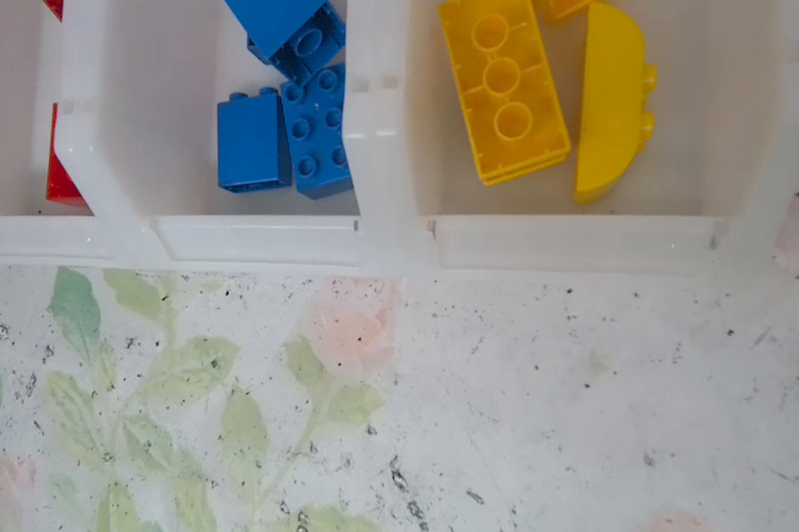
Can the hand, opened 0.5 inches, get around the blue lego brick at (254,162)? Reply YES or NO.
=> NO
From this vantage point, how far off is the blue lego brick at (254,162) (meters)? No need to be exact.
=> 0.27 meters
